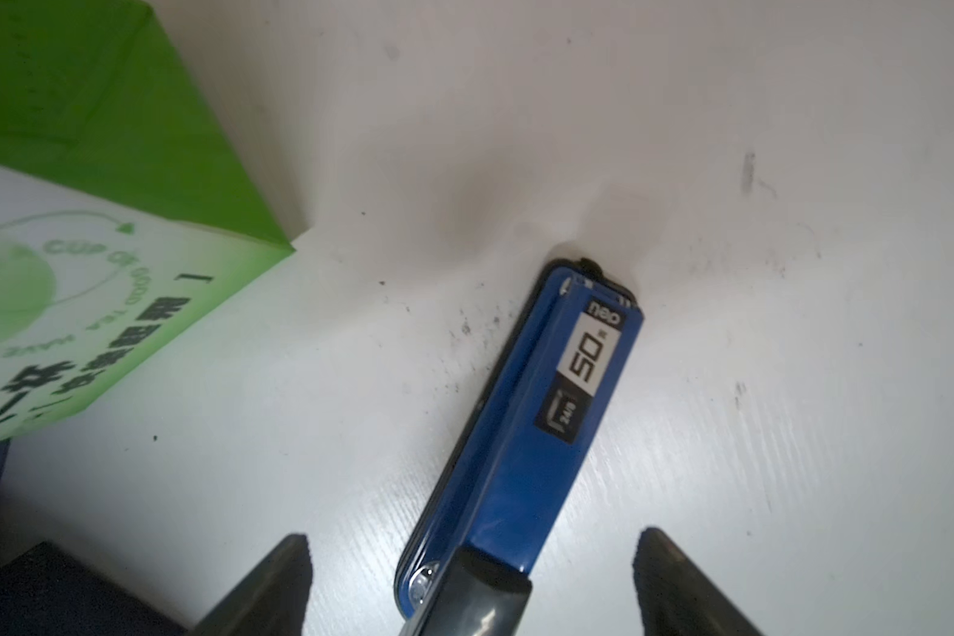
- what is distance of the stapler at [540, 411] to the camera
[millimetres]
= 130
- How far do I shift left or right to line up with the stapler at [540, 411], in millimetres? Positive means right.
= 23
